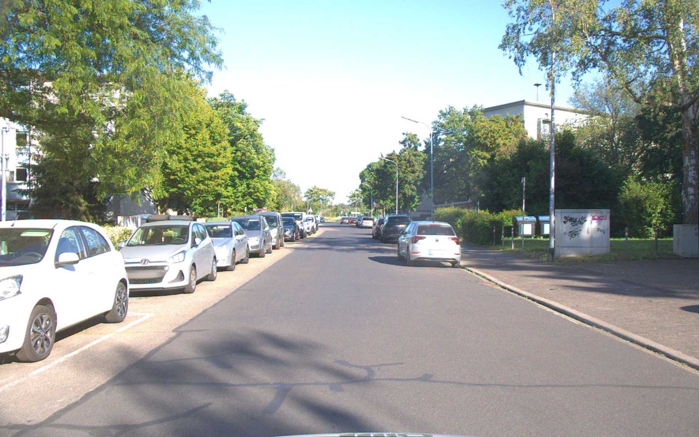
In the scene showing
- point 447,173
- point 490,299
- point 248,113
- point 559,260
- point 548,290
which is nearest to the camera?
point 490,299

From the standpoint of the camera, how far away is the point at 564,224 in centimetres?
1993

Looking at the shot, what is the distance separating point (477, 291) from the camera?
12.9 metres

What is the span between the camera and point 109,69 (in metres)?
19.0

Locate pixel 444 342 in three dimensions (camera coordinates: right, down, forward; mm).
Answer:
(1121, 1529, 7383)

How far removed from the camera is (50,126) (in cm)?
1972

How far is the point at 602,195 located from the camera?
40984 mm

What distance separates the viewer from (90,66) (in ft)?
54.6

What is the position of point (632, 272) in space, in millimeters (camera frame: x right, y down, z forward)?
(7161, 1414, 15199)

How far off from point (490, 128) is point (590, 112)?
48.1 ft

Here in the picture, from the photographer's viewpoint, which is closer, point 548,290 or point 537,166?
point 548,290

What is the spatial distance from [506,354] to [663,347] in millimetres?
2142

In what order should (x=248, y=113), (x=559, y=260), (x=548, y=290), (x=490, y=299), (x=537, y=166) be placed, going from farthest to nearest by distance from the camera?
(x=248, y=113)
(x=537, y=166)
(x=559, y=260)
(x=548, y=290)
(x=490, y=299)

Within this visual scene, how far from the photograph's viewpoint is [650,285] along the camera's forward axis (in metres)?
12.9

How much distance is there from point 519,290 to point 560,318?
3987 millimetres

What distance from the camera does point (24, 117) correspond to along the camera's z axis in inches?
754

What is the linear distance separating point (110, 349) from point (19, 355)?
40.4 inches

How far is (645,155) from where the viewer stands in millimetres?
60782

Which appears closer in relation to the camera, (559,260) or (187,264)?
(187,264)

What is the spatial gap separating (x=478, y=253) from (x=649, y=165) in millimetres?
43527

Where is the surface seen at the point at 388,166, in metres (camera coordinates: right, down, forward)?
(4.51, -6.22, 79.48)

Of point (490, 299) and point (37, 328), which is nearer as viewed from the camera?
point (37, 328)

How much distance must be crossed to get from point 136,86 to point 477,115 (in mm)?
64856
